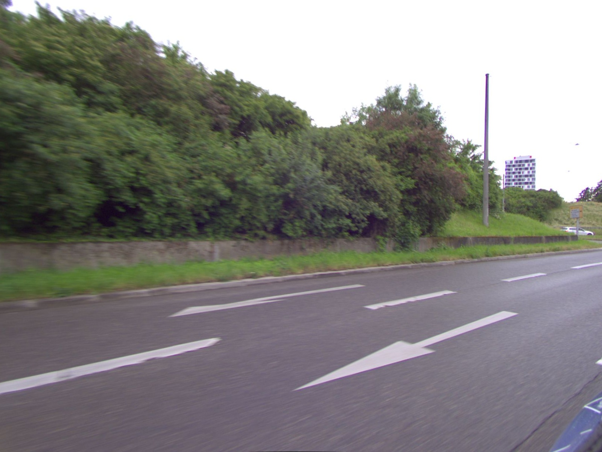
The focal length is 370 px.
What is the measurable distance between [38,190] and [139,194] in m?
2.70

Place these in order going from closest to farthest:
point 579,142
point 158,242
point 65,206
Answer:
point 65,206 < point 158,242 < point 579,142

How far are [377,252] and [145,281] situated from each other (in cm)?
935

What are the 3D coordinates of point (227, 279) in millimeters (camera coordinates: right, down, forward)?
(-1708, 1190, 8680)

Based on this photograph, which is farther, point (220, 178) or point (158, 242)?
point (220, 178)

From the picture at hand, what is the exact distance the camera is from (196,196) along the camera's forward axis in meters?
10.3

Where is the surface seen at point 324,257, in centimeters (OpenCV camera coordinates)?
(72, 92, 1128)

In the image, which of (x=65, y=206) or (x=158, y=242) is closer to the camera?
(x=65, y=206)

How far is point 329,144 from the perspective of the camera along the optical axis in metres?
15.2

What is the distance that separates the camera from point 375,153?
17.0m

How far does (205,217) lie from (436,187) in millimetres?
10927

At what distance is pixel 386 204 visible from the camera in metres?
15.1

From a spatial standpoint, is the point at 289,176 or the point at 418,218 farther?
the point at 418,218

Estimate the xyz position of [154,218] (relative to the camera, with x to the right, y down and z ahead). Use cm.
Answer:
(-372, -18, 947)

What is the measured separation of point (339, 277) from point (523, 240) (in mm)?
18768

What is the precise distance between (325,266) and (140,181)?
215 inches

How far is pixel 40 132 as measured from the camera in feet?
23.2

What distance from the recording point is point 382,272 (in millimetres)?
11733

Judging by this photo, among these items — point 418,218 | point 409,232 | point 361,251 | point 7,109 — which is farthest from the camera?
point 418,218

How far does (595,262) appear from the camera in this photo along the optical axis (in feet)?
52.1

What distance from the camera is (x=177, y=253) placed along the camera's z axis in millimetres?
10049

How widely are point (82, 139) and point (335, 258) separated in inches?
289

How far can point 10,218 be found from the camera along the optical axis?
8.05 m
